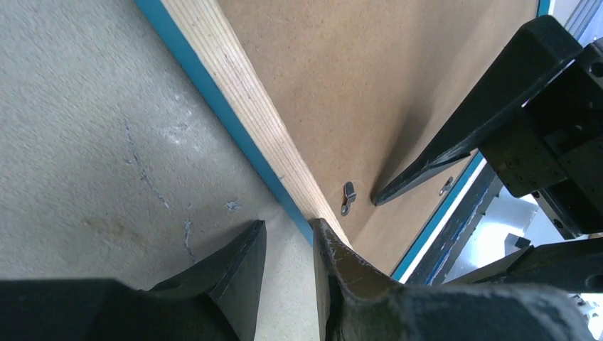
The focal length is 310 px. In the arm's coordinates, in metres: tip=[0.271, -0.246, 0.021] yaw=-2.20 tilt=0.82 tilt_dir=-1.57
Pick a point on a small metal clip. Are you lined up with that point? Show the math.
Small metal clip: at (348, 187)
Going straight down, the gripper lands at: (275, 215)
Error right in the picture ~ 0.048 m
Error up in the picture ~ 0.003 m
Picture right, in the arm's axes = (cos(yaw), sin(yaw)) = (cos(-2.20), sin(-2.20)) = (-0.589, -0.808)
Picture up, in the arm's axes = (-sin(yaw), cos(yaw)) = (0.808, -0.589)
Move = error right * picture right + error up * picture up = 0.048 * (-0.589, -0.808) + 0.003 * (0.808, -0.589) = (-0.026, -0.041) m
Target = tip + move = (0.271, -0.246) + (-0.026, -0.041) = (0.245, -0.287) m
Distance to move = sqrt((-0.026)**2 + (-0.041)**2) = 0.049 m
Lined up (within 0.02 m)? 0.049 >= 0.02, so no
